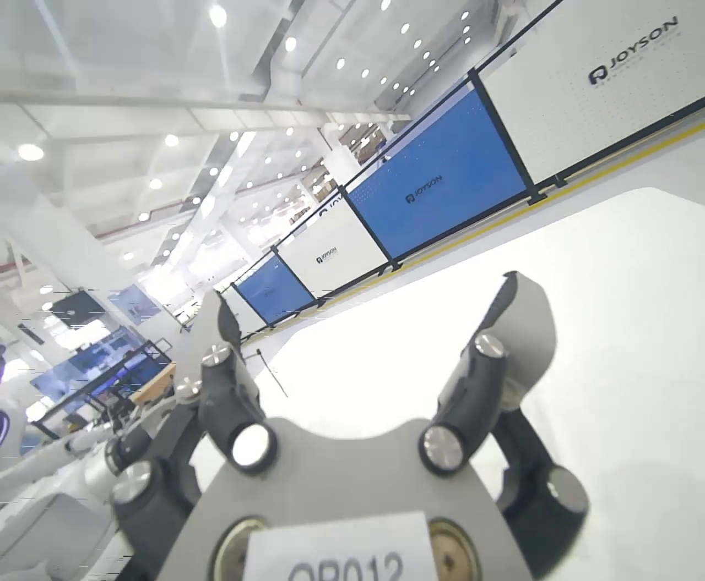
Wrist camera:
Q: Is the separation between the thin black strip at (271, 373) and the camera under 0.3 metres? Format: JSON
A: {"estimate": false}
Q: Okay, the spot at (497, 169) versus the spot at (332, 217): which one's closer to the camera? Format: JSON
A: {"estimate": "spot at (497, 169)"}
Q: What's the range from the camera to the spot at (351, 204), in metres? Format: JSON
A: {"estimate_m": 2.59}
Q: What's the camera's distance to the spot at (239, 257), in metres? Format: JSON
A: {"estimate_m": 7.03}
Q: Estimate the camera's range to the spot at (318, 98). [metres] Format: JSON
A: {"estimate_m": 7.39}
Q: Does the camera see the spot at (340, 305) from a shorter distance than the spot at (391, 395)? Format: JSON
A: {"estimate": false}
